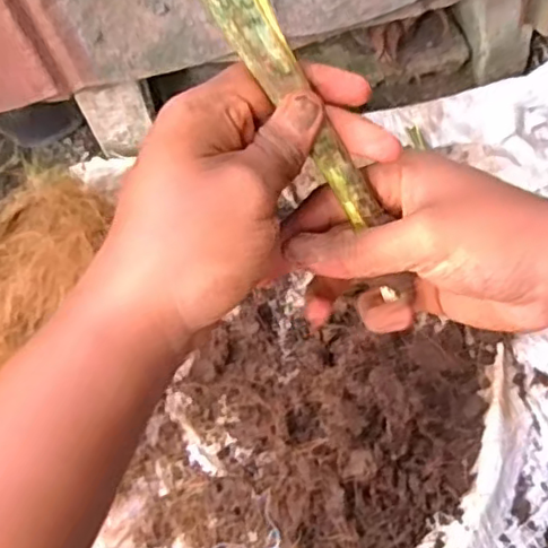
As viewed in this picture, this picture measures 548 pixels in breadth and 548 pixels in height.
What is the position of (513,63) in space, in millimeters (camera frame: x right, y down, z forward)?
(328, -287, 913)

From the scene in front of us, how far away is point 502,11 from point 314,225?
0.66 meters

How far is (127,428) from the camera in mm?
265

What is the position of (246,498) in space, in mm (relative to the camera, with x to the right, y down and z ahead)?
(-25, 227, 726)

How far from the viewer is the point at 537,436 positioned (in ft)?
2.40

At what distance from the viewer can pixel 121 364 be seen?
25.9 cm

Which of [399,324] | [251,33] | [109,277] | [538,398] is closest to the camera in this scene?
[109,277]

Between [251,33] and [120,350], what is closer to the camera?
[120,350]

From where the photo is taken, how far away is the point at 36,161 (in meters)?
0.93

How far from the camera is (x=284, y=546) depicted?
0.70 meters

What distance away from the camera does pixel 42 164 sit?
0.93 meters

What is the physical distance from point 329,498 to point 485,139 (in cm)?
50.9

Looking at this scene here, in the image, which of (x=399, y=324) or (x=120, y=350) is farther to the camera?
(x=399, y=324)

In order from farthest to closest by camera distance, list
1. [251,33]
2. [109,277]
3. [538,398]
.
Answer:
[538,398] → [251,33] → [109,277]

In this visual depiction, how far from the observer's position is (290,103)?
289 millimetres

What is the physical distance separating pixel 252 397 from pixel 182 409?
0.258ft

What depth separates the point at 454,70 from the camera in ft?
3.09

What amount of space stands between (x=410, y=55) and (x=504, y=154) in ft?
0.62

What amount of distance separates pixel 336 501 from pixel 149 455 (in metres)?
0.21

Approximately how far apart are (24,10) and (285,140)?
0.45 m

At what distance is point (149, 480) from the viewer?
30.25 inches

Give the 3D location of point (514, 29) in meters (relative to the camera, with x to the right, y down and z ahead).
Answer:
(0.311, -0.314, 0.858)
